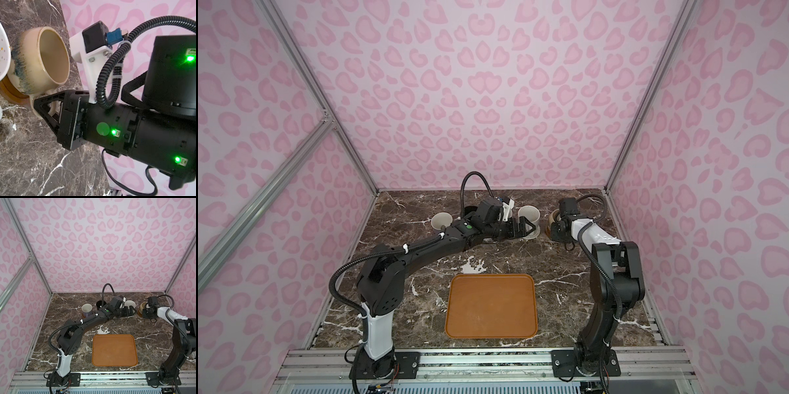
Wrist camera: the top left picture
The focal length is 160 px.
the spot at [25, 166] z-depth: 25.8 cm.
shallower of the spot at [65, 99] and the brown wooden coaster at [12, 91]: The spot at [65, 99].
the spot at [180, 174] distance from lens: 17.6 cm.
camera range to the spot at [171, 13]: 49.3 cm.
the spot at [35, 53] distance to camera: 20.5 cm.
